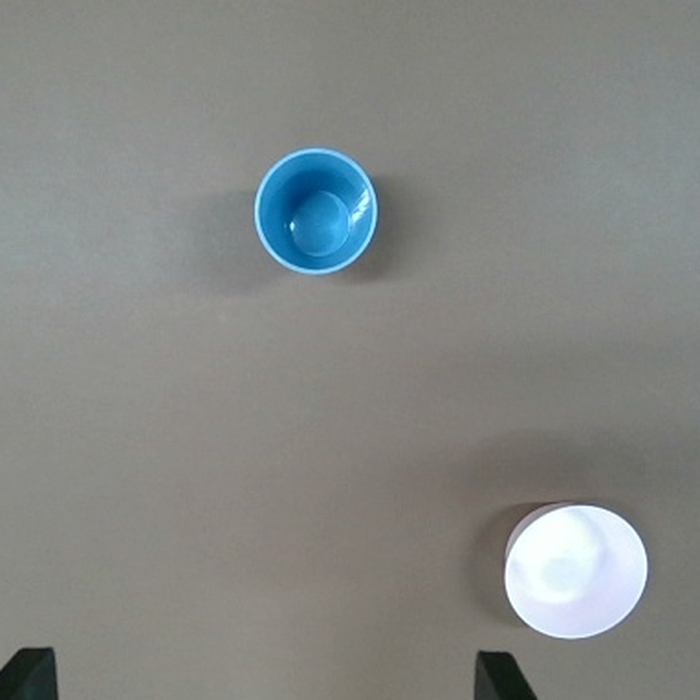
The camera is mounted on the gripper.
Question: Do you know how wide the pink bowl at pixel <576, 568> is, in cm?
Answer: roughly 12.0 centimetres

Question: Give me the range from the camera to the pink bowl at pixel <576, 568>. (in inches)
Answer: Its depth is about 24.7 inches.

